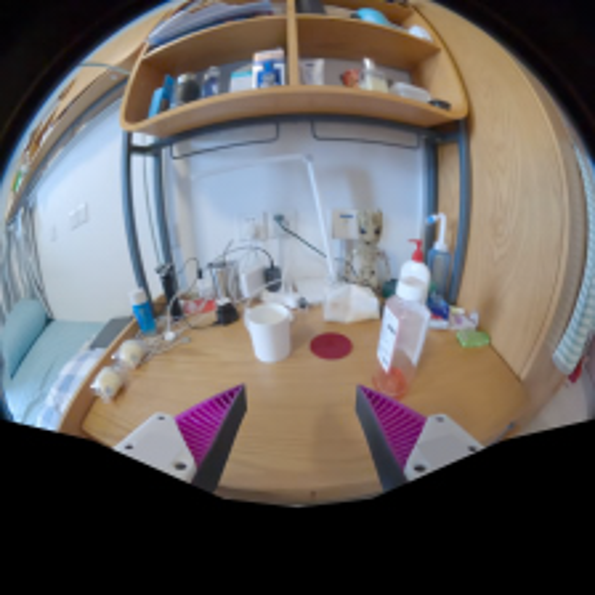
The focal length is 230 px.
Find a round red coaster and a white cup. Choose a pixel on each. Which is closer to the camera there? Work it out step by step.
Round red coaster: pixel (330, 343), depth ≈ 46.7 cm
White cup: pixel (269, 333), depth ≈ 39.2 cm
Comparison: 39.2 < 46.7
Closer to the camera: white cup
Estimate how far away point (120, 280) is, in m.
0.717
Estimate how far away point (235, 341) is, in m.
0.490
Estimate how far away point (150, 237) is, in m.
0.632
